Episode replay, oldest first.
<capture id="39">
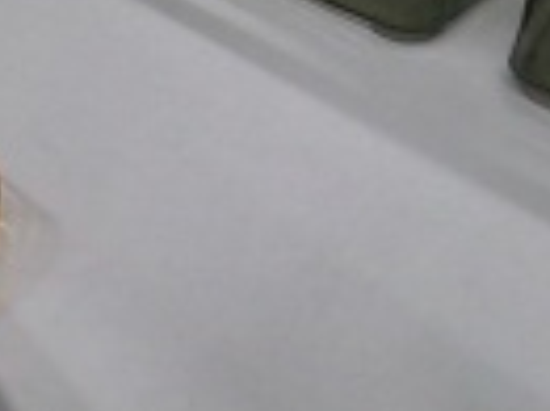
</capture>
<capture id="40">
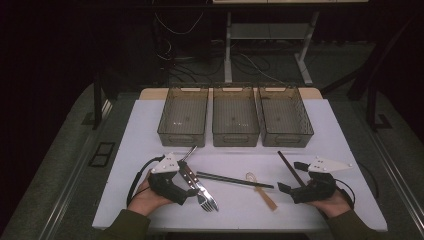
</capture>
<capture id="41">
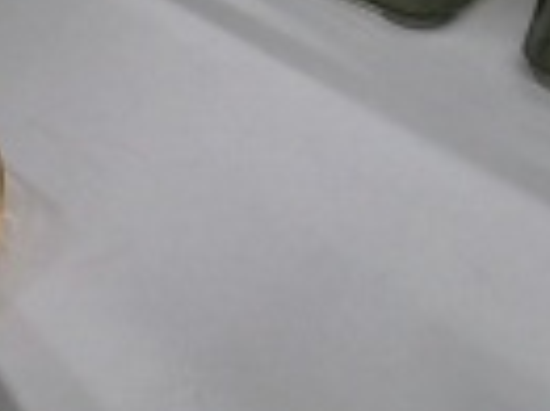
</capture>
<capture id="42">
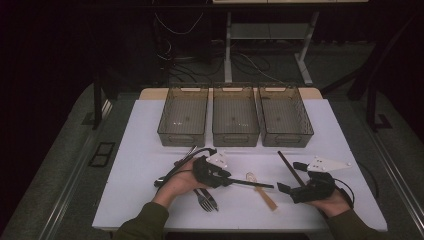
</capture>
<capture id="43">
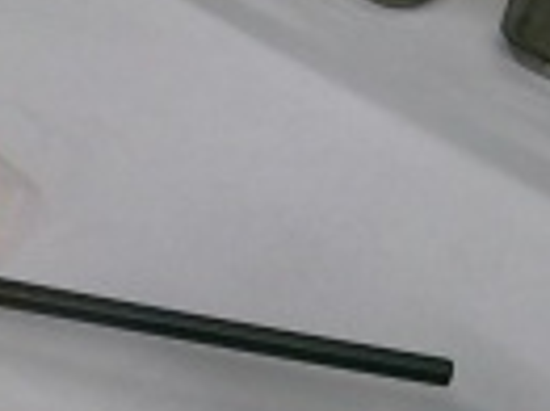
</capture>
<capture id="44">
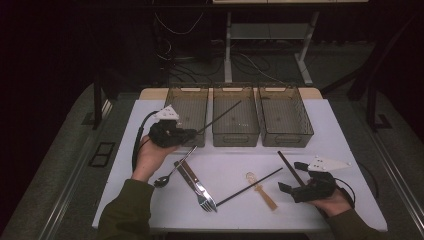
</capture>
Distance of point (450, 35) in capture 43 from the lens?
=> Approx. 23 centimeters
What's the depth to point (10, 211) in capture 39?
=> Approx. 20 centimeters
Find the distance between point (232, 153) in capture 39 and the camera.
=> Approx. 21 centimeters
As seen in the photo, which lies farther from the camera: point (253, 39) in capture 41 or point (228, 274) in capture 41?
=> Point (253, 39) in capture 41
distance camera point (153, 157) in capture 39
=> Approx. 21 centimeters
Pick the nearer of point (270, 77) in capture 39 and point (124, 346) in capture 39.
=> Point (124, 346) in capture 39
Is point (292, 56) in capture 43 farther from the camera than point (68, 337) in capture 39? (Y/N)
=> Y
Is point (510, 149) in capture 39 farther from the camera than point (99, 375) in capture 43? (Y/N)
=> Y
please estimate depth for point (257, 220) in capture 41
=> Approx. 19 centimeters
